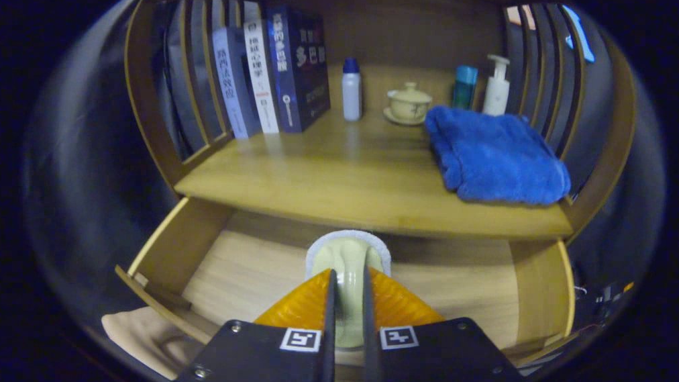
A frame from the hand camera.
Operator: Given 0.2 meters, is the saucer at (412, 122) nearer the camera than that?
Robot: no
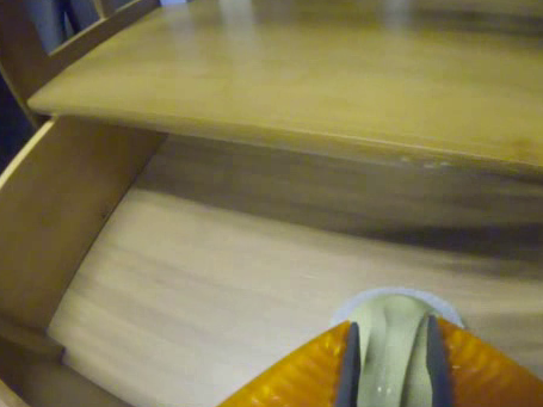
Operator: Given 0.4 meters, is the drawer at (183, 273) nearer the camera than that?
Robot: yes
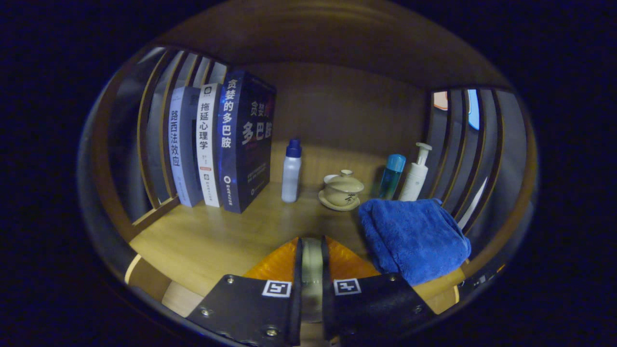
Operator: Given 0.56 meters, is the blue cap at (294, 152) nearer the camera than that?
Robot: yes
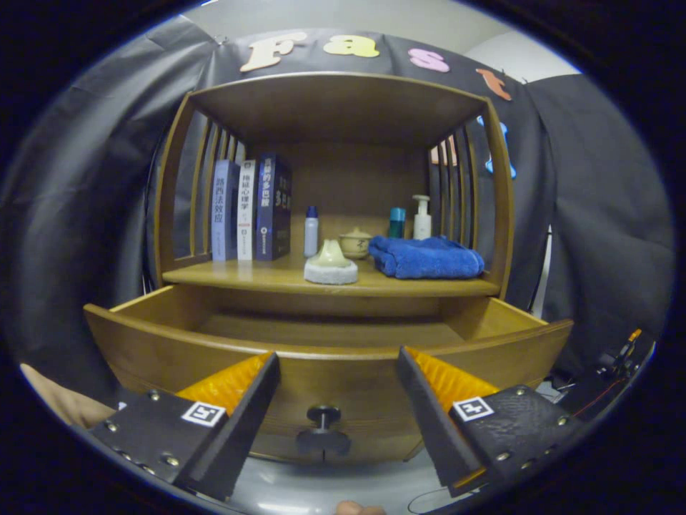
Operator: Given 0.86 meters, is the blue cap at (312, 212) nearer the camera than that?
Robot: yes
